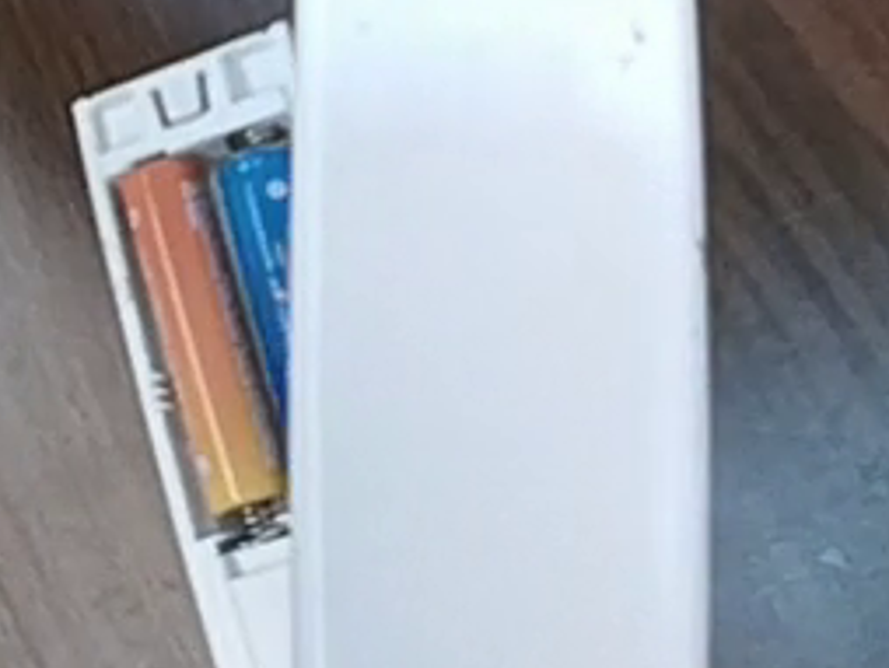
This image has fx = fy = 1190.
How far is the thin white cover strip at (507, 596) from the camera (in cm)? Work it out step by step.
True size ≈ 2.8 cm
Opposite edges: (292, 596), (708, 596)
Apparent size = 708 − 292 = 416 px
Depth = focal length × true size ÷ apparent size = 1190 × 2.8 ÷ 416 = 8.0 cm
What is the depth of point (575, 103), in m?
0.079
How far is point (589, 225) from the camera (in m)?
0.079
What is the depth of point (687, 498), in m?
0.078
